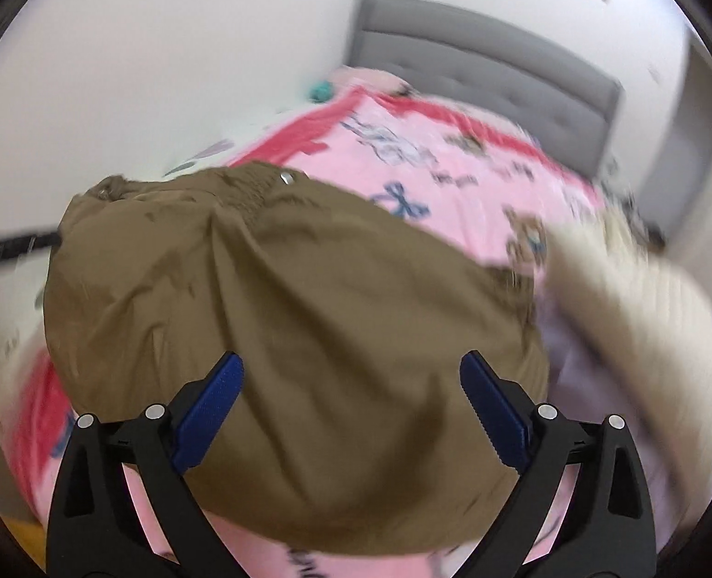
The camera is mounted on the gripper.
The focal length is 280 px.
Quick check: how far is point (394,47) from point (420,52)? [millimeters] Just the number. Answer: 144
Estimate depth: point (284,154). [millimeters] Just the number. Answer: 631
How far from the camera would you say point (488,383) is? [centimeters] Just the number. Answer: 9
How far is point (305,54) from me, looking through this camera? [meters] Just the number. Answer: 0.94
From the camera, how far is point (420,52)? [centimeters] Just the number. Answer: 109
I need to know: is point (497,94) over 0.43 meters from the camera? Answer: Yes.
